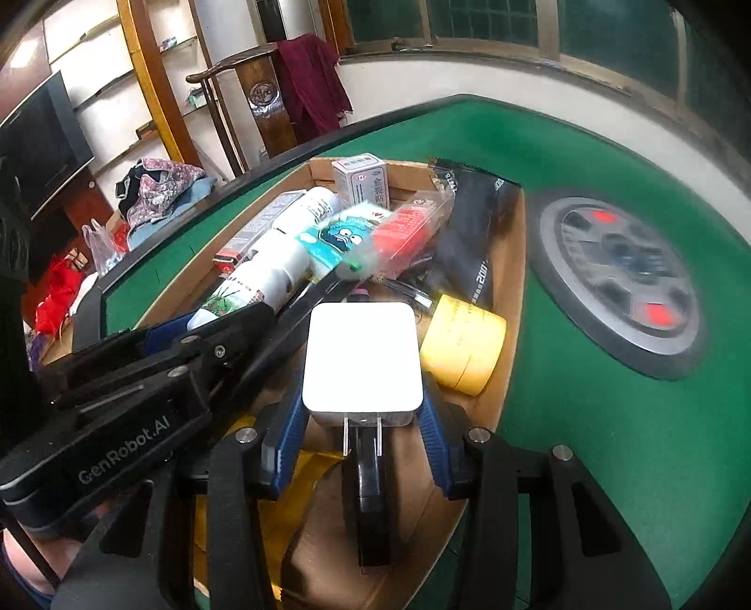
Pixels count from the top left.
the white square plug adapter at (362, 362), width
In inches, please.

1.8 inches

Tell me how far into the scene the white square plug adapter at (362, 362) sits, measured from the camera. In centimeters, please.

11.2 centimeters

